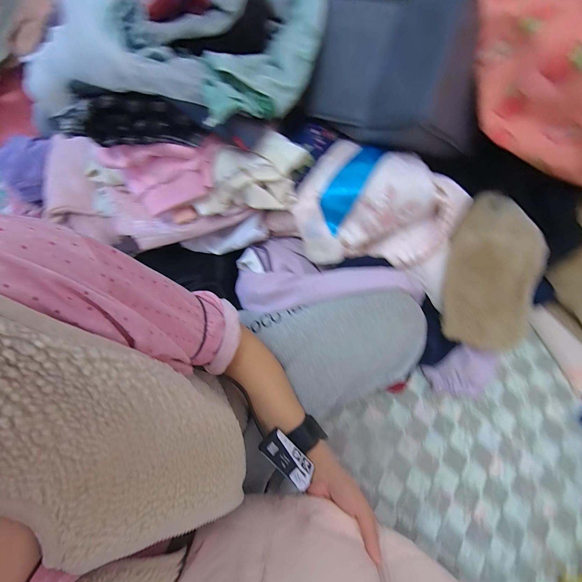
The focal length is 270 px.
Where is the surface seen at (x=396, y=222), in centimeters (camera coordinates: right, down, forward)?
(18.6, -12.0, 47.2)

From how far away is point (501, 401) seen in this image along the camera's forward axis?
52.2 centimetres

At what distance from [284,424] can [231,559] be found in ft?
0.47

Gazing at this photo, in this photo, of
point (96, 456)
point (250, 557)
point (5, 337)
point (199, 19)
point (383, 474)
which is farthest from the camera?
point (383, 474)

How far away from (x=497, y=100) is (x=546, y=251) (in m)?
0.24

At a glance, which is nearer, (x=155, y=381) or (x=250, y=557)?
(x=155, y=381)

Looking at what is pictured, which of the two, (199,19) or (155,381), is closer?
(155,381)

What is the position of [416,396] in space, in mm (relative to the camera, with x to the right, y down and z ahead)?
(249, 208, 531)

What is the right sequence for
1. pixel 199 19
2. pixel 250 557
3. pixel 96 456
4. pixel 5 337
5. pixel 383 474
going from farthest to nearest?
pixel 383 474 > pixel 199 19 > pixel 250 557 > pixel 96 456 > pixel 5 337

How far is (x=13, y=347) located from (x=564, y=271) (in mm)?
739

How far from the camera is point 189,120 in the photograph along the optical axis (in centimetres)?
35.4

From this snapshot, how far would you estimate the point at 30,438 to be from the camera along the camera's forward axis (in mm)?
139

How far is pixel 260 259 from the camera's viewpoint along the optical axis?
49.4 centimetres

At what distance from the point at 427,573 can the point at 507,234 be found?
0.49 m

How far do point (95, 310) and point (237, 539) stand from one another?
12.19 inches

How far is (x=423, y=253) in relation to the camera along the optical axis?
476mm

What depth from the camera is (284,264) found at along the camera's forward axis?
1.616 feet

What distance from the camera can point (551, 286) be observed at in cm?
51.5

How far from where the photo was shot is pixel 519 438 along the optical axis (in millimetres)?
502

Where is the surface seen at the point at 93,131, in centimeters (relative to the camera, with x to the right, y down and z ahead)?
(-26.2, -21.1, 35.6)

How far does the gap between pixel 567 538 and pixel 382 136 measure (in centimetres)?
74.3

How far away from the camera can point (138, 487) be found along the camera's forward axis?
20.9 centimetres

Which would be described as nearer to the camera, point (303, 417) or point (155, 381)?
point (155, 381)
